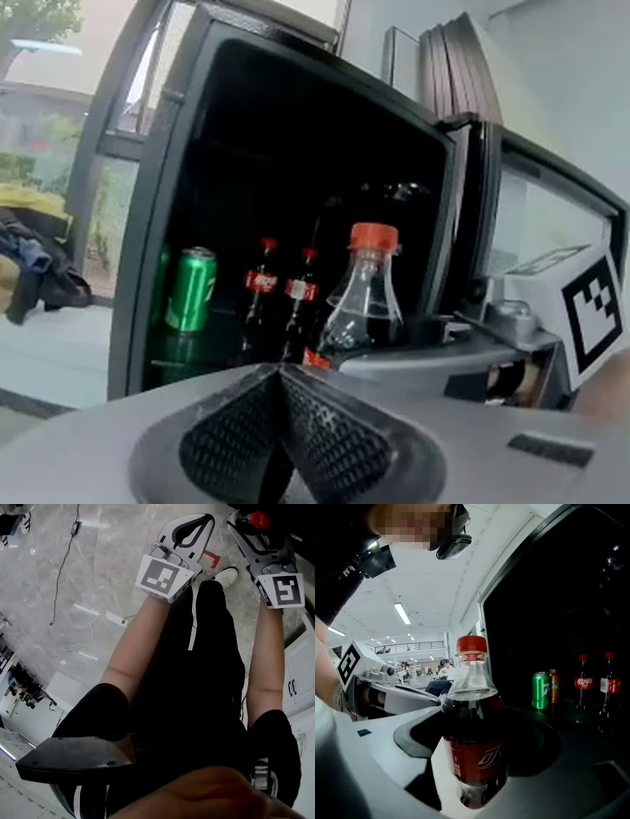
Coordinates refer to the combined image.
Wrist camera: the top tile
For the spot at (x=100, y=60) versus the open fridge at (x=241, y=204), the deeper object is the spot at (x=100, y=60).
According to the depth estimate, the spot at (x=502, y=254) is 13.5 inches from the camera.
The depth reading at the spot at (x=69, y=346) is 21.8 inches.
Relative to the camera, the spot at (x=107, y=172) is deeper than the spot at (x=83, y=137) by 4.4 inches.
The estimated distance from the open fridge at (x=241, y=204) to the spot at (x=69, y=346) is 27.8 inches.
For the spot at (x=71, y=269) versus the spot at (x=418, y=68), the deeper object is the spot at (x=418, y=68).
